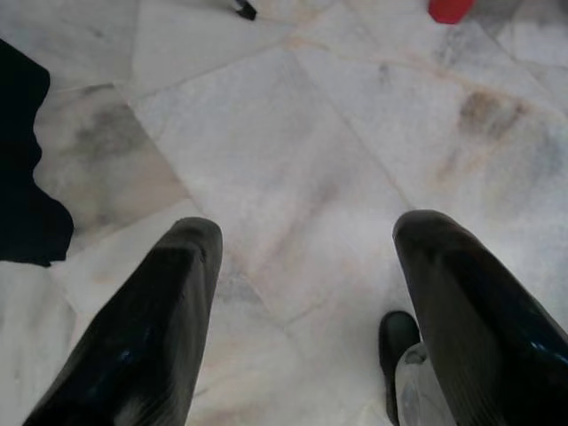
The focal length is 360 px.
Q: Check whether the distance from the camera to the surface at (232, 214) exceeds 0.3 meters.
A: Yep.
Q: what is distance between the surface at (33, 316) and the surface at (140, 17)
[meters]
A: 0.637 meters.
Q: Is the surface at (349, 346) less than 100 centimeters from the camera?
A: Yep.
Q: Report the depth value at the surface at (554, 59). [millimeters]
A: 673 millimeters.
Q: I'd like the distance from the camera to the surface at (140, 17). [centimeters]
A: 74.9 centimeters.
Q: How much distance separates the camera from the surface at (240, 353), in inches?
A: 25.5 inches.
